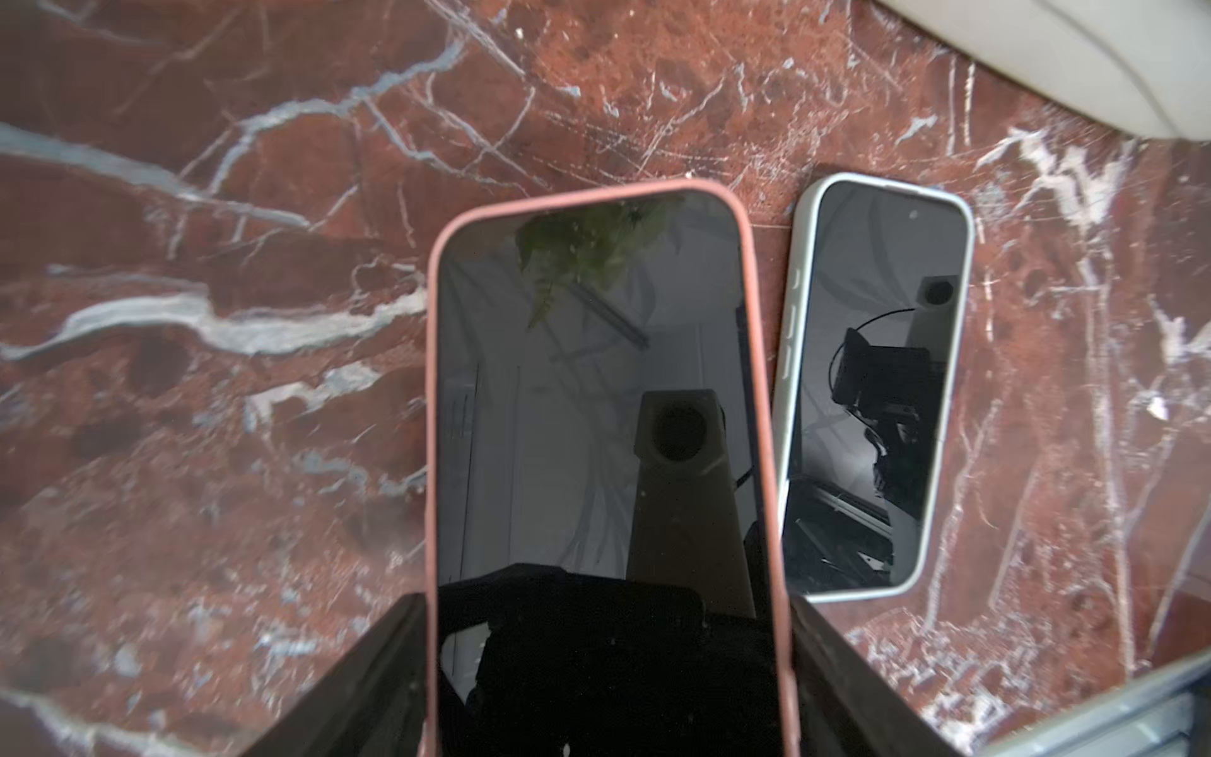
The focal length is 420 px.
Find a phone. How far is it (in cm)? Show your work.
Position in the image: (880, 234)
Opposite edges: (832, 601), (890, 180)
Apparent size = sqrt((890 - 832)^2 + (601 - 180)^2) = 425 px
Real size ≈ 15.2 cm
Depth = focal length * real size / apparent size = 420 * 15.2 / 425 = 15.0 cm
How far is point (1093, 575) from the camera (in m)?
0.223
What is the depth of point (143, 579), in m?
0.119
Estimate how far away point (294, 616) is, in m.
0.130
